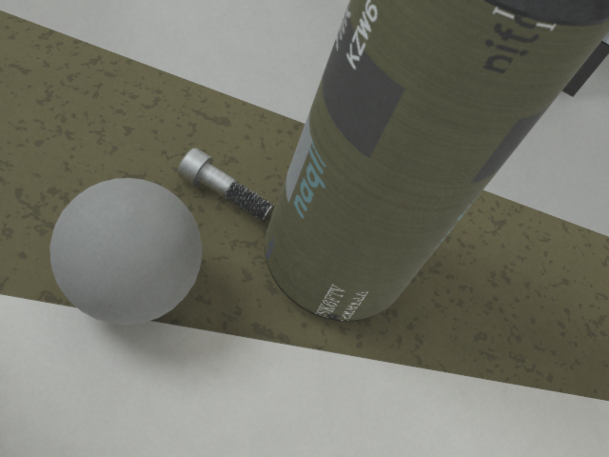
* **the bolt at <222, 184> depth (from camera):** 22.5cm.
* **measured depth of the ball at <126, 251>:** 16.5cm.
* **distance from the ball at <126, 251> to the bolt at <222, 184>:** 6.7cm.
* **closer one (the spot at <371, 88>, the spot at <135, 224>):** The spot at <371, 88>.
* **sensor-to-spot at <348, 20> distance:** 14.1cm.
